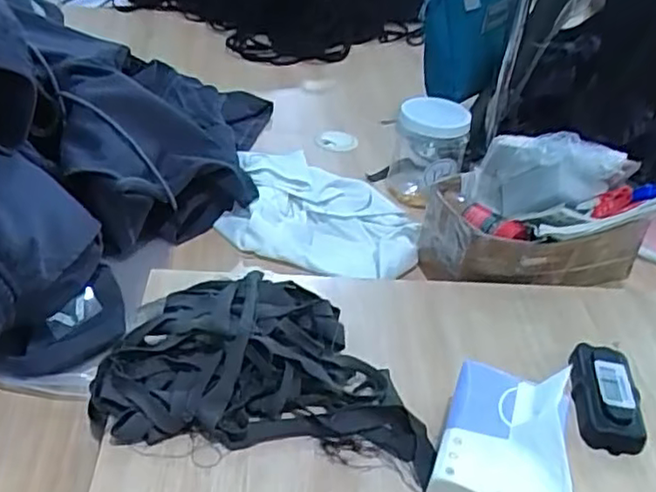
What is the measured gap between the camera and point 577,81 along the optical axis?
0.944 meters

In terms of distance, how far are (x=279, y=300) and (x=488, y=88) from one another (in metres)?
0.569

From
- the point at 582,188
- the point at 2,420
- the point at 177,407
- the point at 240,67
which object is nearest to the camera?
the point at 177,407

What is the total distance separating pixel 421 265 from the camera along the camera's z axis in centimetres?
75.9

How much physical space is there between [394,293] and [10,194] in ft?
1.195

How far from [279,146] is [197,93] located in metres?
0.143

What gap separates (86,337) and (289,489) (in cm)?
26.4

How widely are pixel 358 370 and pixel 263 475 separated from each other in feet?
0.393

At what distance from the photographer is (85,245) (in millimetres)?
613

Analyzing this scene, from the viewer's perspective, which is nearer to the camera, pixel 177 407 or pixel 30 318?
pixel 177 407

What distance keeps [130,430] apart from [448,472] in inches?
9.33

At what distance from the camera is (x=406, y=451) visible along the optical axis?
50.6 centimetres

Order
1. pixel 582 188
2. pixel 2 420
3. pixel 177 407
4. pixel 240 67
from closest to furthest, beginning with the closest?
pixel 177 407, pixel 2 420, pixel 582 188, pixel 240 67

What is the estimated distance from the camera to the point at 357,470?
1.623 feet

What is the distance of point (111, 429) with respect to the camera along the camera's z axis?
49.9 centimetres

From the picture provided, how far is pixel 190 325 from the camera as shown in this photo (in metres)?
0.543

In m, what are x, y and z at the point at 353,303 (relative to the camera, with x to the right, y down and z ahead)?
(0.025, 0.055, 0.628)

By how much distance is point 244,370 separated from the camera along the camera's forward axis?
0.521 metres

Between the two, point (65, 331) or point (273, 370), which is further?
point (65, 331)

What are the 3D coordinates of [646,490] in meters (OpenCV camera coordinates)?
(0.246, 0.189, 0.506)

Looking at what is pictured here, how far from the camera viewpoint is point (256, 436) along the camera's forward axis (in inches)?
20.10

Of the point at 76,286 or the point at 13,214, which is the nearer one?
the point at 13,214

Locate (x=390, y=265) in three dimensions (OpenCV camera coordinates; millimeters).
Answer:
(72, 23, 760)
